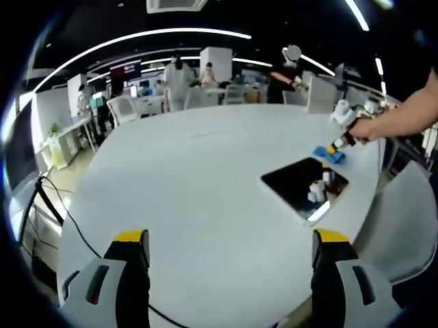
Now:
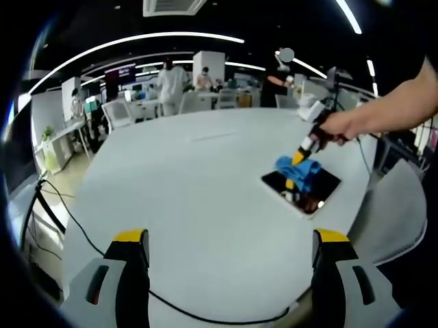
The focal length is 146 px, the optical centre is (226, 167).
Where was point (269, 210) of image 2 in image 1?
[269, 213]
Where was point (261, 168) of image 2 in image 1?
[262, 168]
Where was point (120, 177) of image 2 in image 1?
[119, 174]
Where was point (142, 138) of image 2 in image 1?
[144, 134]
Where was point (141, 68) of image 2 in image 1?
[148, 64]
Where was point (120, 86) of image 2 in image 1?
[126, 82]
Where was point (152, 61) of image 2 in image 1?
[159, 57]
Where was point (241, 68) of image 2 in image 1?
[249, 65]
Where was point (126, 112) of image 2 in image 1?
[132, 108]
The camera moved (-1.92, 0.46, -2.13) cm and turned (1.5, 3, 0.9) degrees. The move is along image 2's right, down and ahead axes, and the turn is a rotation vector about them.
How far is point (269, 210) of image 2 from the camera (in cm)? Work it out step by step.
Same point in image 1: (269, 213)
Lens distortion: small
Without the rotation = (269, 213) rotated by (-1.5, -3, -0.9) degrees = (262, 216)
Parallax in x = 262 − 269 = -7 px, too small to triangulate
Depth ≈ 27.6 cm
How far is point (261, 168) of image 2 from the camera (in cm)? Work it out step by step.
Same point in image 1: (262, 168)
Lens distortion: small
Without the rotation = (262, 168) rotated by (-1.5, -3, -0.9) degrees = (254, 171)
Parallax in x = 254 − 261 = -7 px, too small to triangulate
Depth ≈ 41.1 cm
